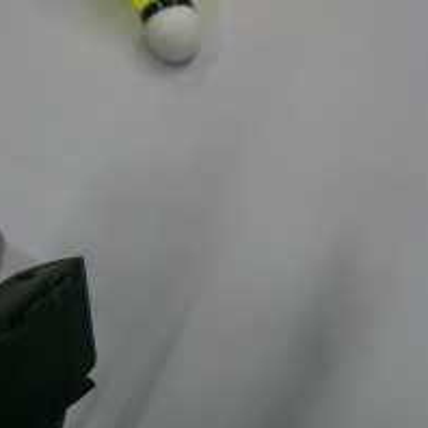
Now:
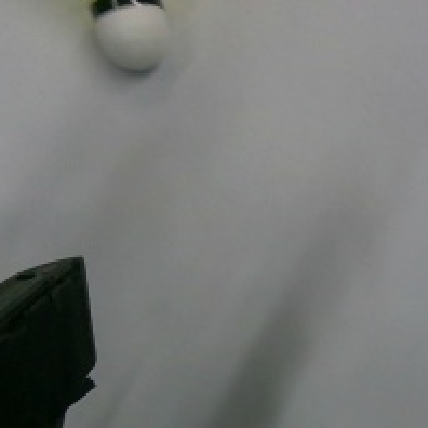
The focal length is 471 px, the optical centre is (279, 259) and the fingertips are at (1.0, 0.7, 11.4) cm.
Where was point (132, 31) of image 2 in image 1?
[170, 28]
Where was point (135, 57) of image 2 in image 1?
[172, 50]
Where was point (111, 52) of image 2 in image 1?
[154, 46]
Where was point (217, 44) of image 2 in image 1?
[237, 42]
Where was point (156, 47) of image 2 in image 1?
[189, 43]
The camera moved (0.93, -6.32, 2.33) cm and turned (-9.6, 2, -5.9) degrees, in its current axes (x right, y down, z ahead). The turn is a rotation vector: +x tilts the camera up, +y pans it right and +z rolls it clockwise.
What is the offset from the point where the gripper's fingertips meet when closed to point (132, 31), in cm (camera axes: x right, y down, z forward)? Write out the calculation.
Same point in image 1: (170, 28)
Lens distortion: small
Without the rotation = (170, 28) rotated by (9.6, -2, 5.9) degrees = (171, -95)
Shift in y = -95 - 31 = -126 px
Pixels from centre = -95 - 259 = -354 px
Depth = (focal length × move down - pixels from centre × move ahead) / shift = (471 × (-6.32) - (-354) × 2.33) / (-126) = (-2976.72 - (-824.82)) / (-126) = -2151.9 / (-126) = 17.1 cm
Right of the camera = (x - centre x) × depth / focal length = (132 - 279) × 17.1 / 471 = -5.3 cm
Down from the camera = (y - centre y) × depth / focal length = (31 - 259) × 17.1 / 471 = -8.3 cm
Offset = (right, down, depth) - fingertips = (-5.3, -8.3, 17.1) - (1.0, 0.7, 11.4) = (-6.3, -9.0, 5.7) cm
Is that point where the fingertips would close? no
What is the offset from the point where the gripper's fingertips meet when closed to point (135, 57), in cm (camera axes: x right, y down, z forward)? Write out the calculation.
Same point in image 1: (172, 50)
Lens distortion: small
Without the rotation = (172, 50) rotated by (9.6, -2, 5.9) degrees = (172, -68)
Shift in y = -68 - 57 = -125 px
Pixels from centre = -68 - 259 = -327 px
Depth = (focal length × move down - pixels from centre × move ahead) / shift = (471 × (-6.32) - (-327) × 2.33) / (-125) = (-2976.72 - (-761.91)) / (-125) = -2214.81 / (-125) = 17.7 cm
Right of the camera = (x - centre x) × depth / focal length = (135 - 279) × 17.7 / 471 = -5.4 cm
Down from the camera = (y - centre y) × depth / focal length = (57 - 259) × 17.7 / 471 = -7.6 cm
Offset = (right, down, depth) - fingertips = (-5.4, -7.6, 17.7) - (1.0, 0.7, 11.4) = (-6.4, -8.3, 6.3) cm
Is that point where the fingertips would close? no
